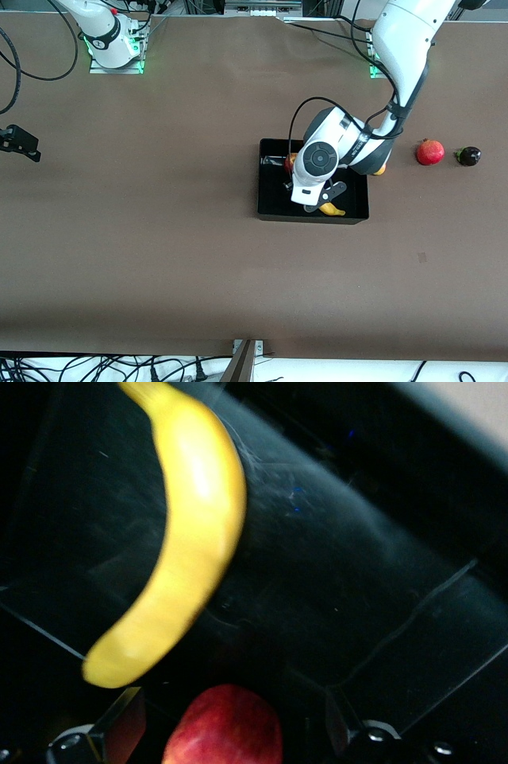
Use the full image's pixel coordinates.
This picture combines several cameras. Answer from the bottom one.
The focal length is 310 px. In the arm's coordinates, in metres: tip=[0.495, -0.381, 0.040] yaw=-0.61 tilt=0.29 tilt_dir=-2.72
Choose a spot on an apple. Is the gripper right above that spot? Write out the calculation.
Apple: at (224, 727)
Where the gripper would land: (251, 646)
Gap right in the image ≈ -0.008 m
Gap up in the image ≈ -0.023 m
Image right, in the arm's axes = (cos(yaw), sin(yaw)) = (cos(-0.61), sin(-0.61)) = (0.820, -0.573)
Image up, in the arm's axes = (-sin(yaw), cos(yaw)) = (0.573, 0.820)
Move = gap right × image right + gap up × image up = -0.008 × (0.820, -0.573) + (-0.023) × (0.573, 0.820) = (-0.020, -0.014) m
New position = tip + move = (0.495, -0.381) + (-0.020, -0.014) = (0.475, -0.395) m
Distance to move = √((-0.020)² + (-0.014)²) = 0.024 m
Lined up (within 0.02 m)? 0.024 ≥ 0.02, so no
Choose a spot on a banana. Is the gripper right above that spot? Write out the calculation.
Banana: at (181, 545)
Where the gripper would land: (251, 646)
Gap right in the image ≈ -0.027 m
Gap up in the image ≈ 0.077 m
Image right, in the arm's axes = (cos(yaw), sin(yaw)) = (cos(-0.61), sin(-0.61)) = (0.820, -0.573)
Image up, in the arm's axes = (-sin(yaw), cos(yaw)) = (0.573, 0.820)
Move = gap right × image right + gap up × image up = -0.027 × (0.820, -0.573) + 0.077 × (0.573, 0.820) = (0.022, 0.079) m
New position = tip + move = (0.495, -0.381) + (0.022, 0.079) = (0.517, -0.302) m
Distance to move = √(0.022² + 0.079²) = 0.082 m
Lined up (within 0.02 m)? 0.082 ≥ 0.02, so no
